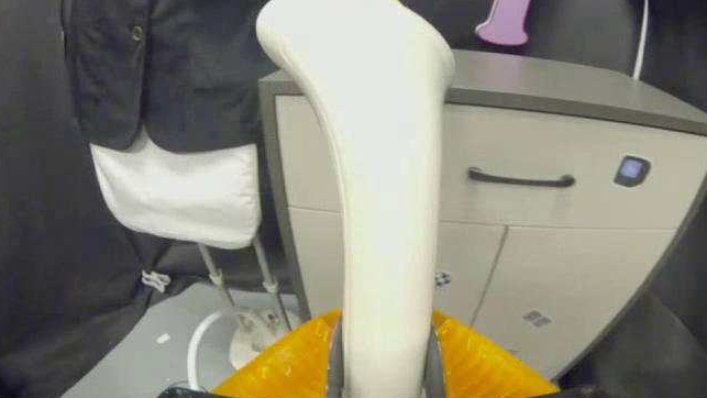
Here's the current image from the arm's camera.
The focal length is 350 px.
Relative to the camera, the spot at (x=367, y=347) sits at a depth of 11.0 cm.
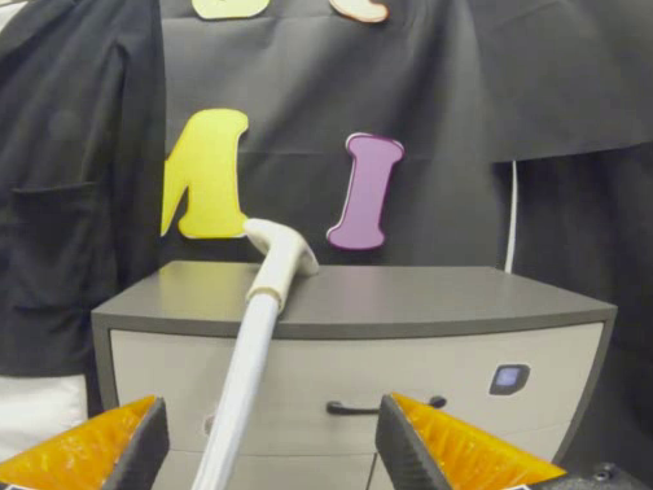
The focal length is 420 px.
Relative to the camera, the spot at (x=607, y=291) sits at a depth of 68.7 cm.
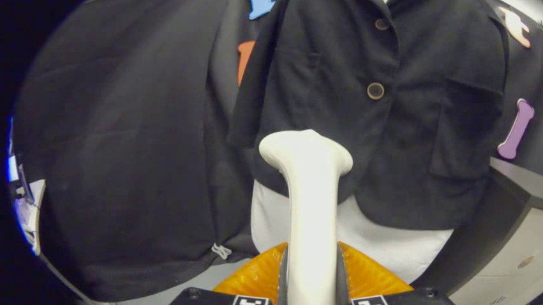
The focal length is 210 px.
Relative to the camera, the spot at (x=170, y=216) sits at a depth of 103.3 cm.
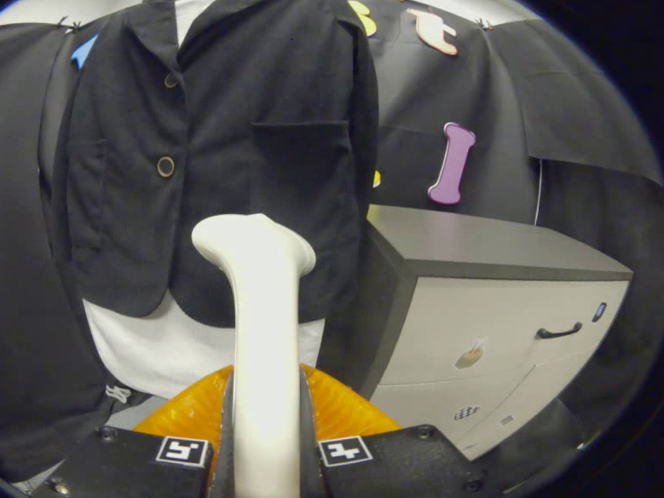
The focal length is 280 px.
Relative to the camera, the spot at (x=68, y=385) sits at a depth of 66.4 cm.
